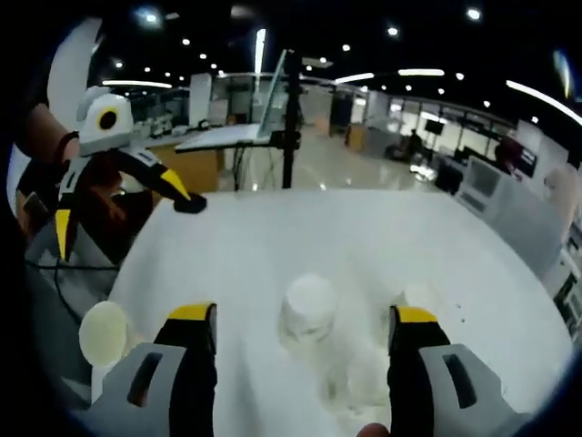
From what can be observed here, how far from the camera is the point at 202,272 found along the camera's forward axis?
280mm

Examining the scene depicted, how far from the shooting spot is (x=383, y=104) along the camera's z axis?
4261 mm

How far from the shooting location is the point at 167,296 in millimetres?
227

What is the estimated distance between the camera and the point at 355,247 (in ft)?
1.231

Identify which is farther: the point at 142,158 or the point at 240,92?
the point at 240,92

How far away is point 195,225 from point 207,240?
0.069 metres

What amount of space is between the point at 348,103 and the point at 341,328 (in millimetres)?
5692

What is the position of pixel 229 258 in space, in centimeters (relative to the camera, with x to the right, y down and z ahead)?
(-12.2, 6.2, 31.7)

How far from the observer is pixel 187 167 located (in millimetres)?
1616

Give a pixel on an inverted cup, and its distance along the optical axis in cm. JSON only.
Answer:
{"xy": [308, 309], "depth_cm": 16.2}

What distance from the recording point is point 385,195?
2.053 ft

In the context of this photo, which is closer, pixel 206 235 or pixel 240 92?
pixel 206 235

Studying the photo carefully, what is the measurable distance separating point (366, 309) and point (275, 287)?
0.454 feet

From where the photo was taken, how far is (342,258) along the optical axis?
34.4cm

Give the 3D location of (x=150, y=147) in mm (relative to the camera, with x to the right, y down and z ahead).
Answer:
(-1440, -726, 1344)

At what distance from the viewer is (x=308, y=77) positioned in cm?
439.0

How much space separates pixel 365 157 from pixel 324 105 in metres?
1.935

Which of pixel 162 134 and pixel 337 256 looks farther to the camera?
pixel 162 134
